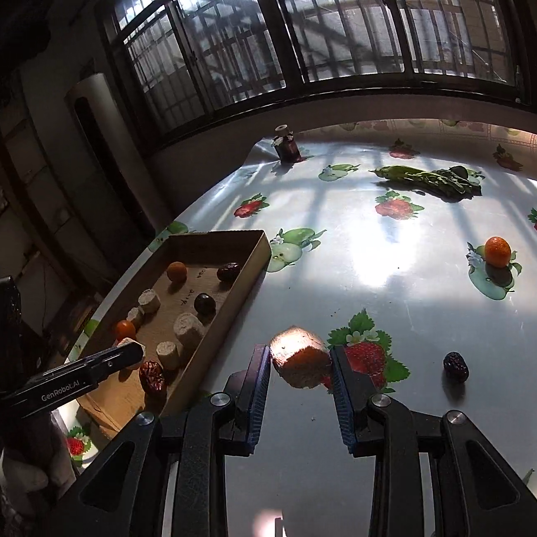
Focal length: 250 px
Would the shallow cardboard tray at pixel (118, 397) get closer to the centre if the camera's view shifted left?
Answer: yes
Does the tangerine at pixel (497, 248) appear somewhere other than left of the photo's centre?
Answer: yes
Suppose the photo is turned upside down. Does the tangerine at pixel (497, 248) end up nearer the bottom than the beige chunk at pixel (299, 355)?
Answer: yes
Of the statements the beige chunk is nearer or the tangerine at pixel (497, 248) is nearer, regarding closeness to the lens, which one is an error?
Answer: the tangerine is nearer
